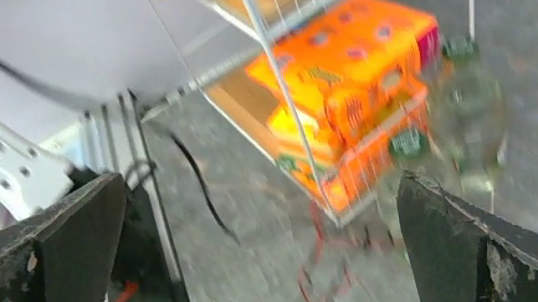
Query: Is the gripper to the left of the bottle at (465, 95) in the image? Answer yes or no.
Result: yes
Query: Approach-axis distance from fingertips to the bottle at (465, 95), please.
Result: roughly 17.3 centimetres
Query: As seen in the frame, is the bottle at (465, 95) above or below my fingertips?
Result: above
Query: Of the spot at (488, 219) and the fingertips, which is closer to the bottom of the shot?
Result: the spot at (488, 219)
